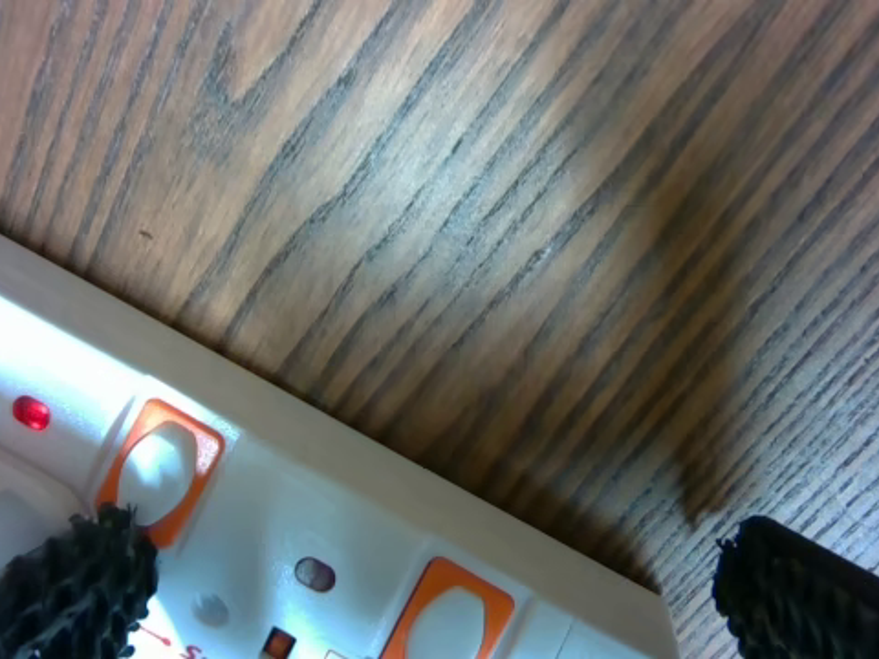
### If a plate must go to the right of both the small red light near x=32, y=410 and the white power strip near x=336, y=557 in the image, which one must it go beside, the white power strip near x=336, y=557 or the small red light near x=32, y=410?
the white power strip

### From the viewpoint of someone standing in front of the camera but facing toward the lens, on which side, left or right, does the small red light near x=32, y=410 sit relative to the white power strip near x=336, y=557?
right

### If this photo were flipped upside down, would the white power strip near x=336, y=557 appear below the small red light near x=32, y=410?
no

